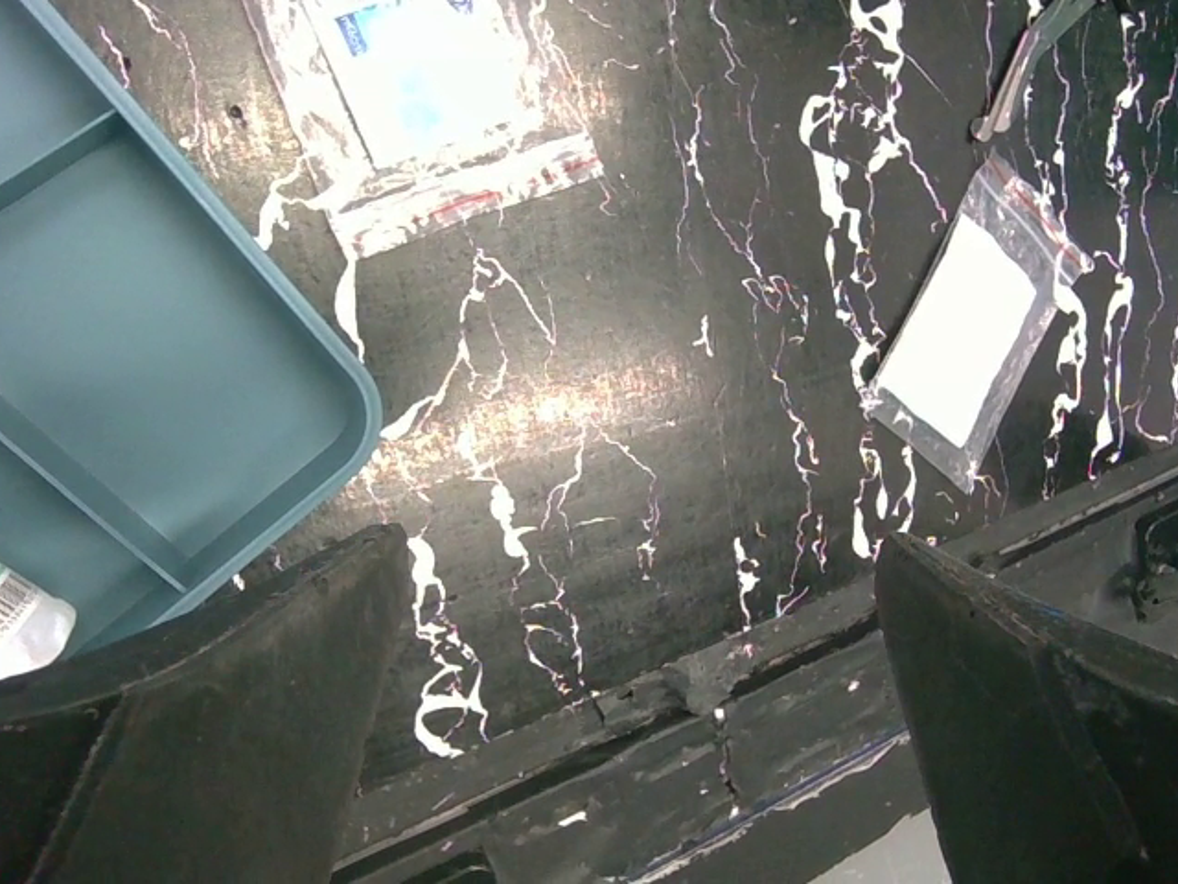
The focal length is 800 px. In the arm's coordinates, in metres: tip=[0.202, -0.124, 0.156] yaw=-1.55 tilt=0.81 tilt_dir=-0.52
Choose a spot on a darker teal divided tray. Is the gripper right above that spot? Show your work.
Darker teal divided tray: pixel (129, 418)
Going straight down, the gripper lands at: (445, 426)
Error right in the picture ≈ -0.092 m
Error up in the picture ≈ 0.010 m
Picture right, in the arm's axes = (cos(yaw), sin(yaw)) = (cos(-1.55), sin(-1.55)) = (0.021, -1.000)
Picture up, in the arm's axes = (-sin(yaw), cos(yaw)) = (1.000, 0.021)
Move = error right × picture right + error up × picture up = -0.092 × (0.021, -1.000) + 0.010 × (1.000, 0.021) = (0.008, 0.092) m
Target = tip + move = (0.202, -0.124) + (0.008, 0.092) = (0.210, -0.032) m
Length of the move = √(0.008² + 0.092²) = 0.092 m
Lined up (within 0.02 m)? 0.092 ≥ 0.02, so no
